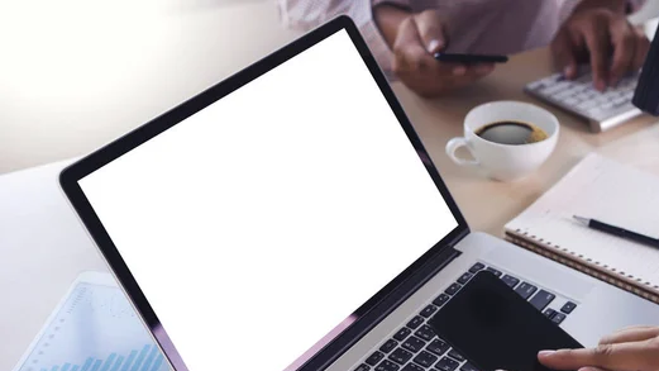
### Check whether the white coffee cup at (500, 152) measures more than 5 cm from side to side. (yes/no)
yes

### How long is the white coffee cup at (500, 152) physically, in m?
0.11 m

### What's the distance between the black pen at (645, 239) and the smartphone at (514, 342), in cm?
25 cm

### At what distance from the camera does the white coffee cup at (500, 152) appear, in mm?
1112 mm

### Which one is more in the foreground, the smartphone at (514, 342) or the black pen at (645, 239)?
the smartphone

